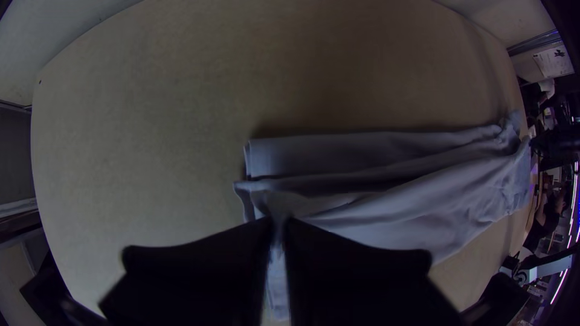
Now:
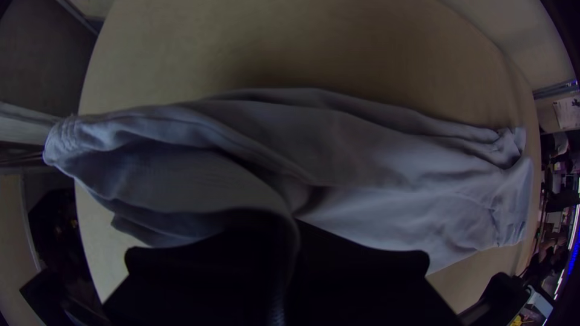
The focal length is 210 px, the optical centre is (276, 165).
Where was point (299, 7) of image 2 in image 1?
[146, 85]
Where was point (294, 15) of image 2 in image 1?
[141, 100]
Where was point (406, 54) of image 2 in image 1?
[278, 88]
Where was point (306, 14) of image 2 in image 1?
[151, 93]
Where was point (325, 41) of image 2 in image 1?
[170, 122]
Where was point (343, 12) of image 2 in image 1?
[191, 68]
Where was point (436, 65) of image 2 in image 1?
[334, 81]
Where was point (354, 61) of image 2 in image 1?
[201, 135]
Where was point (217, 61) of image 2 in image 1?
[97, 173]
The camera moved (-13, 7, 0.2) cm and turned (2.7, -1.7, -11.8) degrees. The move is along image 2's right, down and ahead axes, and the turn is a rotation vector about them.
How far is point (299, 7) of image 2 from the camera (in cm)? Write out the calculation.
Match in image 1: (146, 85)
Lens distortion: too large to triangulate
Estimated depth: about 17.1 cm
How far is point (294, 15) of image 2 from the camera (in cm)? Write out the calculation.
Match in image 1: (141, 100)
Lens distortion: too large to triangulate
Estimated depth: about 17.0 cm
